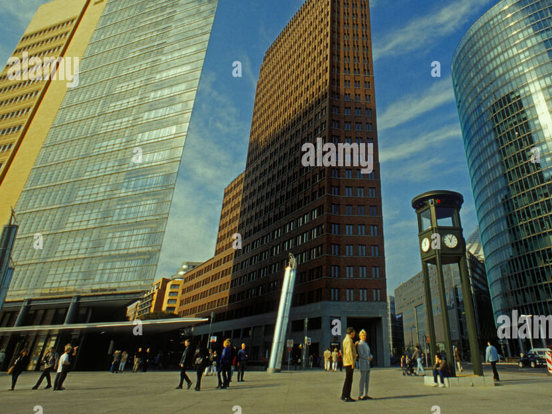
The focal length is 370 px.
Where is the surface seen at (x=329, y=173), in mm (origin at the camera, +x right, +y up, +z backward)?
(9354, 5722, -60506)

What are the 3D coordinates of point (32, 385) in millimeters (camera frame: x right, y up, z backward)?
(-13241, -9898, -23765)

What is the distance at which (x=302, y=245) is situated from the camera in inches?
2532

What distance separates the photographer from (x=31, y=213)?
65181mm

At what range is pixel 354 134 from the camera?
6462cm

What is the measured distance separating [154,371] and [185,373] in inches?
1248

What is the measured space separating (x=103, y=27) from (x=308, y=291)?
72.0 metres

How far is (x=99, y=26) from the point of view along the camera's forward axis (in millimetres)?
85074

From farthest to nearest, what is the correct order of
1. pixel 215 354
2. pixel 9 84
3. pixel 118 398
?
pixel 9 84
pixel 215 354
pixel 118 398

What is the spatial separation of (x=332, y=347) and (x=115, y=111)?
54.2m

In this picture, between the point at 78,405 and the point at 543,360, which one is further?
the point at 543,360

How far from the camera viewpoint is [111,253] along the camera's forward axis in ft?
180

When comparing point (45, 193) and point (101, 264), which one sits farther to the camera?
point (45, 193)

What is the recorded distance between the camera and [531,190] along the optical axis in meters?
66.5

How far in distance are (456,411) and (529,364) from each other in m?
39.9

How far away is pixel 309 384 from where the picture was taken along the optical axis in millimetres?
18713

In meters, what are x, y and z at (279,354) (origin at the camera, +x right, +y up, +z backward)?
(0.73, -14.19, -36.70)

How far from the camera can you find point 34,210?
65.1m

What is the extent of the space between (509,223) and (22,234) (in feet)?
292

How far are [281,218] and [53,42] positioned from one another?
62.8 meters

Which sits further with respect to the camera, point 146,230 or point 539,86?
point 539,86

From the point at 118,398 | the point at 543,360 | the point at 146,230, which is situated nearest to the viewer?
the point at 118,398

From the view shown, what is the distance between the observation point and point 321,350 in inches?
2063
